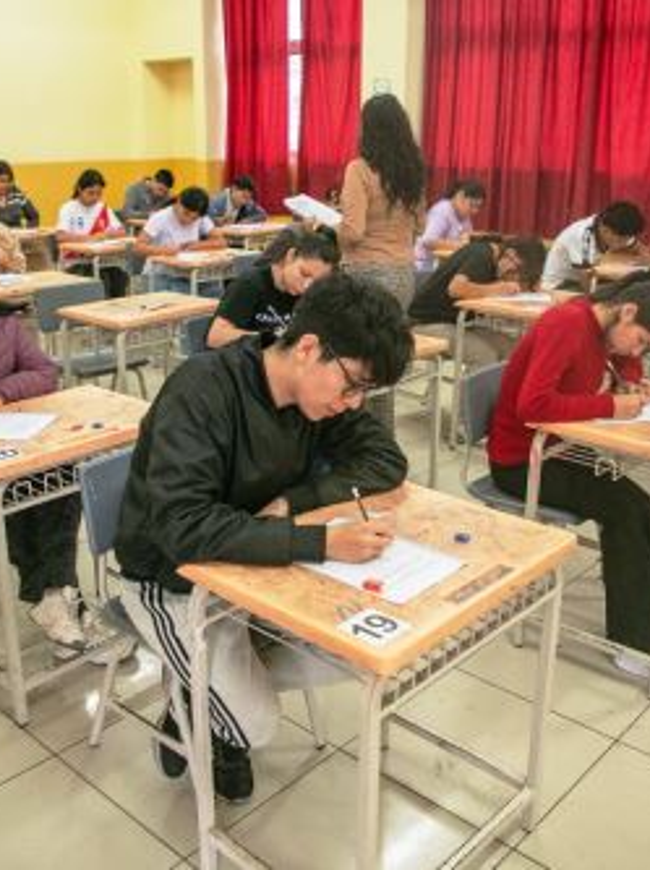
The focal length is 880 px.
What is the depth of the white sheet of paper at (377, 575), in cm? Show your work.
Edge pixels: (302, 565), (462, 562)
True size ≈ 28.9 cm
Size in the image = √((462 − 302)² + (565 − 562)²) = 160 px
Distance from the camera = focal length × true size / size in the image = 880 × 28.9 / 160 = 158.9 cm
